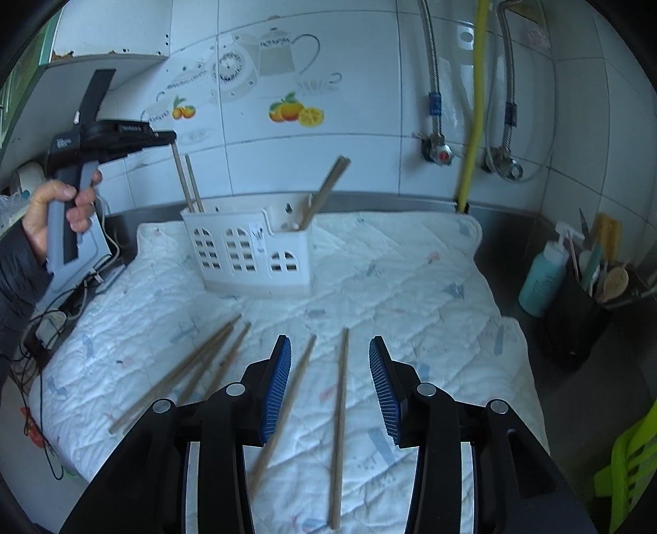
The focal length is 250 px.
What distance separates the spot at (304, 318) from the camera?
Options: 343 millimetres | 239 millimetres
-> 343 millimetres
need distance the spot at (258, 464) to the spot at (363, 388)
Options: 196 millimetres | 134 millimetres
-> 134 millimetres
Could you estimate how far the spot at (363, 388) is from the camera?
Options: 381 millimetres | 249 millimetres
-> 249 millimetres
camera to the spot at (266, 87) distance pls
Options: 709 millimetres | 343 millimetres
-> 343 millimetres
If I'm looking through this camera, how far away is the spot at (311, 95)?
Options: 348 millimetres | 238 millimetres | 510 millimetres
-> 348 millimetres
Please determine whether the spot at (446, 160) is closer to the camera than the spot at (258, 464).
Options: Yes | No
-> No
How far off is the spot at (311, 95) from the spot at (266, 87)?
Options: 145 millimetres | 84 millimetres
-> 84 millimetres
